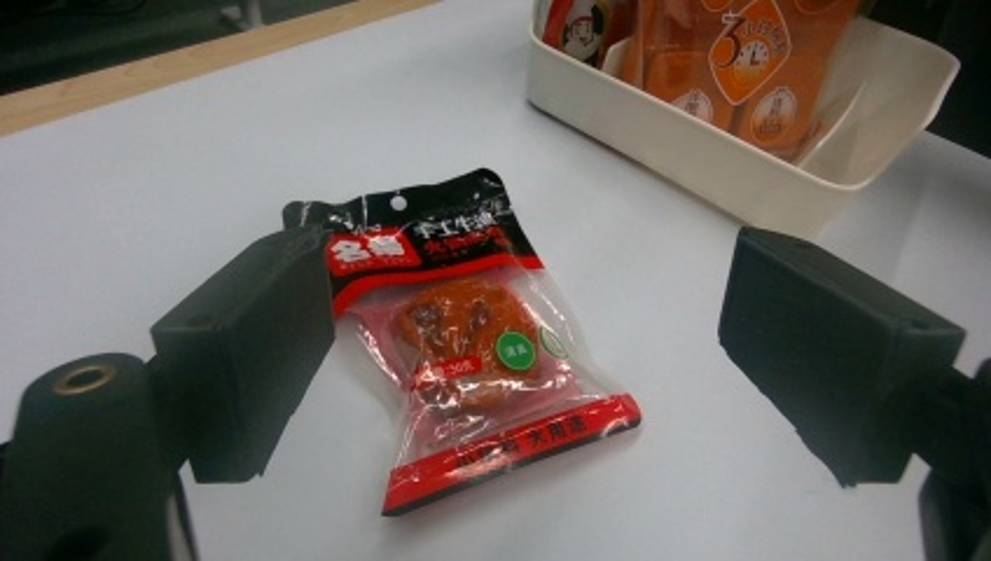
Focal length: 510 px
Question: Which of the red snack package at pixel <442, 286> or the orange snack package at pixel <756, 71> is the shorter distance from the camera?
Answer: red snack package

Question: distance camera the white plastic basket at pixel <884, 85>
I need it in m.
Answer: 0.329

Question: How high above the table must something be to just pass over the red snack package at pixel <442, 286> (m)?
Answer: 0.022

